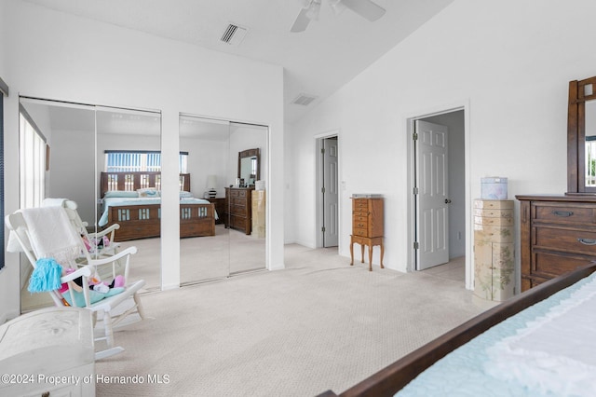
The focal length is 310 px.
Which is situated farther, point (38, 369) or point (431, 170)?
point (431, 170)

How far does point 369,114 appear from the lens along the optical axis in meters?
4.66

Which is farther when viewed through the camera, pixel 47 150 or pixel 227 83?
pixel 227 83

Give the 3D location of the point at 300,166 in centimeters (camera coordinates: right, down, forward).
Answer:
(5, -65, 617)

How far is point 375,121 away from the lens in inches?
180

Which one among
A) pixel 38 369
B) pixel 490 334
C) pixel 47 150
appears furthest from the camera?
pixel 47 150

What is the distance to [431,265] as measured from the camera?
4418 millimetres

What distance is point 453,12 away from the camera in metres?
3.59

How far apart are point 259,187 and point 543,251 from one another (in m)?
3.17

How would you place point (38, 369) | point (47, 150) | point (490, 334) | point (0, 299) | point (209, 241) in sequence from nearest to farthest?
point (490, 334), point (38, 369), point (0, 299), point (47, 150), point (209, 241)

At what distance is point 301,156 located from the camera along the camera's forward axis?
20.1 feet

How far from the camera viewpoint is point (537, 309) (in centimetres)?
94

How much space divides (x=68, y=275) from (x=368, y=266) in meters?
3.60

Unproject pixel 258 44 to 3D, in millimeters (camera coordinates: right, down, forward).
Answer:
(-490, -1907, 3777)

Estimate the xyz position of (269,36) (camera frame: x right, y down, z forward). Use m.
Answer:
(-0.34, -1.94, 3.66)

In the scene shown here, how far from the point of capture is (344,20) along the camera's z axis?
11.7 feet

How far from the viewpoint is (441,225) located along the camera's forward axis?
457cm

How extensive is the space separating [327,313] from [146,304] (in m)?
1.82

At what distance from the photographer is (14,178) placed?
9.07ft

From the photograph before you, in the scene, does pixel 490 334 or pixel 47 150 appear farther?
pixel 47 150

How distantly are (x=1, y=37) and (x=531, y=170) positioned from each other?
5021 mm

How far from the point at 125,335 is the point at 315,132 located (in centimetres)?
436

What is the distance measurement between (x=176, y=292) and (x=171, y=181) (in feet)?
4.17
